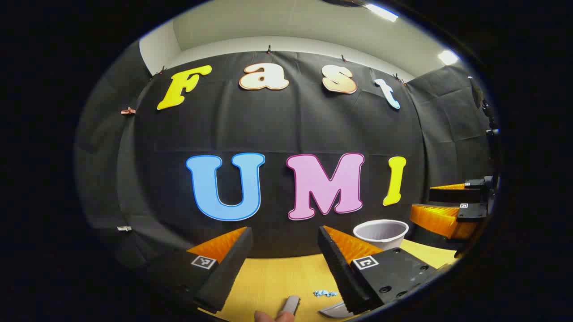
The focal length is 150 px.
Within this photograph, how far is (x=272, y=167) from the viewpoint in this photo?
56.6 cm

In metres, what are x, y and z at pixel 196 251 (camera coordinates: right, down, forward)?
(-0.072, 0.079, 0.078)

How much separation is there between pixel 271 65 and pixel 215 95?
0.352 metres

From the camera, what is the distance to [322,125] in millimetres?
597

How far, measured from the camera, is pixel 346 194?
0.586m

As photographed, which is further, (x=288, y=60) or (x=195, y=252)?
(x=288, y=60)

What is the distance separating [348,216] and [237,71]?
0.999 m

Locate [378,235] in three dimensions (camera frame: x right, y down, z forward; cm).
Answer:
(41.4, 35.9, 47.0)

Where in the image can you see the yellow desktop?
[273,277]

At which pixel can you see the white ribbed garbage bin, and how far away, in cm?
[380,233], 46.7 cm

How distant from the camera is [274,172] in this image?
566 mm

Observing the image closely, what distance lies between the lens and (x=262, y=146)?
565 millimetres

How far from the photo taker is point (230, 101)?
55.7 cm

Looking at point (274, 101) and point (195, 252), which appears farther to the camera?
point (274, 101)

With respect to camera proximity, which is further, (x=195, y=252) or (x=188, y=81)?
(x=188, y=81)

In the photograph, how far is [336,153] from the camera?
0.593 meters

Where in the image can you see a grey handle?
[292,305]

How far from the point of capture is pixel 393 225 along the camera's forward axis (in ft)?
1.450

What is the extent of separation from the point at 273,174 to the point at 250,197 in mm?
138

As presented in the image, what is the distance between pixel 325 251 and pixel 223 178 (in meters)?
0.517

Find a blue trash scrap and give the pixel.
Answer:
(324, 293)
